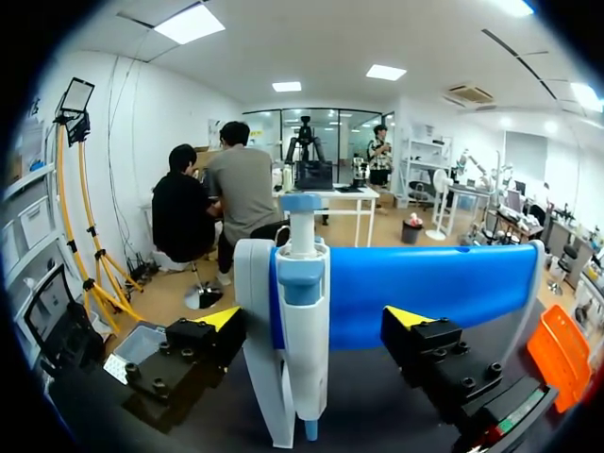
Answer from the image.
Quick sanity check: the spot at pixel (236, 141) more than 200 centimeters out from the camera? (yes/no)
No
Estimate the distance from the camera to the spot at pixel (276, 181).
163.0 centimeters
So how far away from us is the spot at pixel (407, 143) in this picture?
371.8 centimeters
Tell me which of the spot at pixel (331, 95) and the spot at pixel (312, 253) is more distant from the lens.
The spot at pixel (331, 95)
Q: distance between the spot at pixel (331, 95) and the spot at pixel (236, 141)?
435.8 centimeters
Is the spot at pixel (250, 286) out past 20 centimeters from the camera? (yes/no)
No
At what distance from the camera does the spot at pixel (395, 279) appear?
11.1 centimeters
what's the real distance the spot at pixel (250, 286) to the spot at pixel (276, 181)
162.4 centimeters
